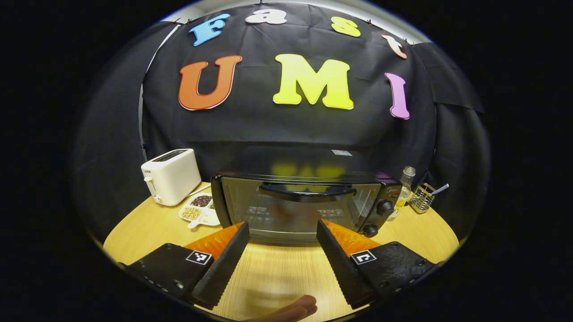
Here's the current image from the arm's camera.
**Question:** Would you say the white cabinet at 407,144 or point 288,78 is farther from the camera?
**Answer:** I can't answer that: there isn't a white cabinet in the photo.

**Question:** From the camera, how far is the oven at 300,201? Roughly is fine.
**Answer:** About 177 millimeters.

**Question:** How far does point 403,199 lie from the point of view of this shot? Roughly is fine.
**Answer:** About 273 millimeters.

